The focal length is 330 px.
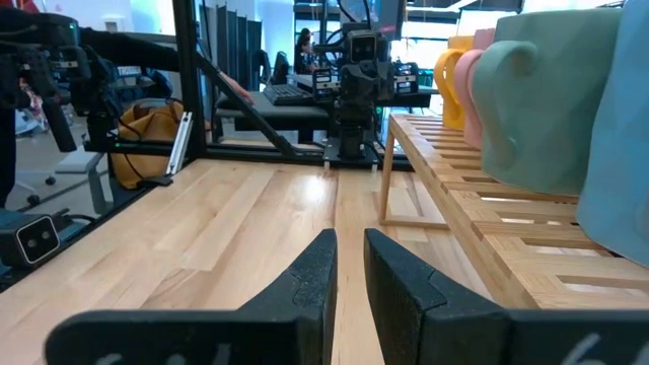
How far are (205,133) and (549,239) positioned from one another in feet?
2.443

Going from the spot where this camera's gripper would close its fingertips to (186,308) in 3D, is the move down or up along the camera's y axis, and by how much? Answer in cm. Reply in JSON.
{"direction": "down", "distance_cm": 10.7}

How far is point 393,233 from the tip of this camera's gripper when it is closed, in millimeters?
393

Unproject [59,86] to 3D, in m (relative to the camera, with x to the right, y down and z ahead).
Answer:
(-0.548, -0.205, 0.678)

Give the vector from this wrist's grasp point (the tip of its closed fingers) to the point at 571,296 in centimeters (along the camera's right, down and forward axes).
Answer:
(7.7, 2.1, 0.4)

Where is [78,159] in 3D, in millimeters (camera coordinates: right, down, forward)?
(-861, -89, 1150)

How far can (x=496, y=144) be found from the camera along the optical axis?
7.94 inches

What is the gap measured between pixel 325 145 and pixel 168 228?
50.6 centimetres

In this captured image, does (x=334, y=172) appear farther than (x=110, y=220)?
Yes

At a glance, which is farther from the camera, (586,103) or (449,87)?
(449,87)

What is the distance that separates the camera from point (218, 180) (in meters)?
0.648

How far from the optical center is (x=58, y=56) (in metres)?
0.654

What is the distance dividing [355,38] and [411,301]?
0.569 m

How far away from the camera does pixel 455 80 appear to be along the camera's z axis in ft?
0.854

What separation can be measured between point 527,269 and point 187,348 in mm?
132

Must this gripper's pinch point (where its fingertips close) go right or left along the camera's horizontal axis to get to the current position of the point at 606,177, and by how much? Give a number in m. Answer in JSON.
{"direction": "right", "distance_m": 0.111}

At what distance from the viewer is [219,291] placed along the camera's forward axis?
0.356 m

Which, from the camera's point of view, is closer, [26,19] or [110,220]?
[110,220]

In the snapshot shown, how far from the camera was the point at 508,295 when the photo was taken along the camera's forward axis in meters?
0.125

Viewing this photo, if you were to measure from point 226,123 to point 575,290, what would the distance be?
41.81 inches

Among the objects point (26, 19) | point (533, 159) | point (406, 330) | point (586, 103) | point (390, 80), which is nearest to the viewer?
point (406, 330)

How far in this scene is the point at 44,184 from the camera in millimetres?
2619

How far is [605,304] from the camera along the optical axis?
0.110 meters

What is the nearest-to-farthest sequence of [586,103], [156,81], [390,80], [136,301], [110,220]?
[586,103]
[136,301]
[110,220]
[390,80]
[156,81]

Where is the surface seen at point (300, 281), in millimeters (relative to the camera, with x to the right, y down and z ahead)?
(-4, 20, 69)

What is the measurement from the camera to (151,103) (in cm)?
136.5

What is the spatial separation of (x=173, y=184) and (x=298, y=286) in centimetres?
62.1
